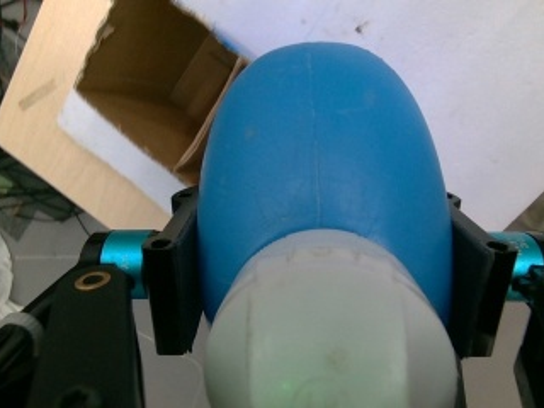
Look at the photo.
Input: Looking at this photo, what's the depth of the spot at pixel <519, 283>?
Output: 8.1 centimeters
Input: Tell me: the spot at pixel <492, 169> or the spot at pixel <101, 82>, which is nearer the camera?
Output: The spot at pixel <101, 82>
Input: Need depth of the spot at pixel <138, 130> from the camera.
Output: 29.9 centimeters
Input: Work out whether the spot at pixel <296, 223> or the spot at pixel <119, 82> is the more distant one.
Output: The spot at pixel <119, 82>
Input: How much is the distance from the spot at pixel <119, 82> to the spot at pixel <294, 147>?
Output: 29.7 centimeters
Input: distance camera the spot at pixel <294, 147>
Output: 8.2 centimeters
